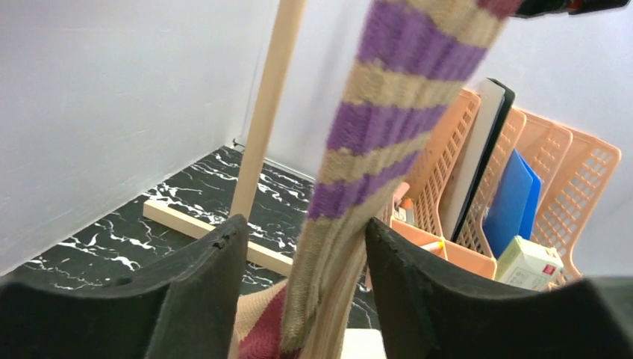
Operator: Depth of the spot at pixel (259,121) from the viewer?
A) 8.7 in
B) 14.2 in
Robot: B
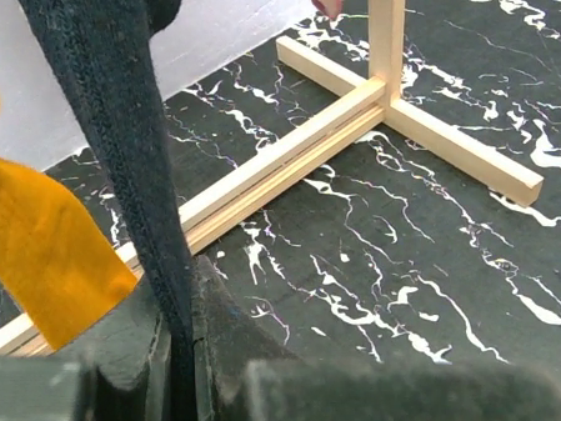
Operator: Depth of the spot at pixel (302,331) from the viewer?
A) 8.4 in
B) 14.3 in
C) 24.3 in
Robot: B
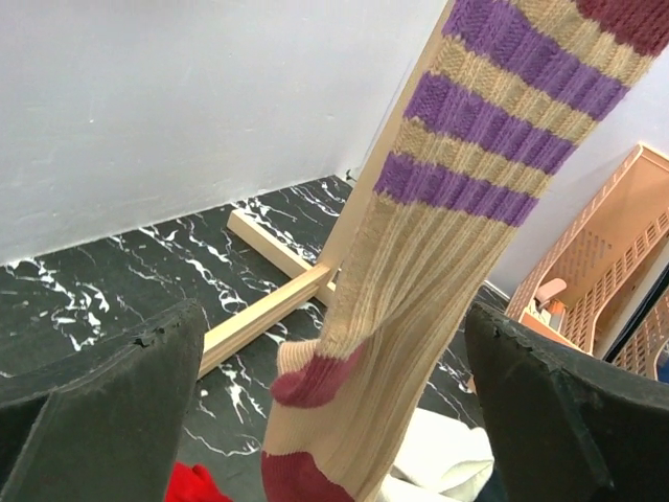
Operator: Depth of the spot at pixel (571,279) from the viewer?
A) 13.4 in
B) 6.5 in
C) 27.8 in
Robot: C
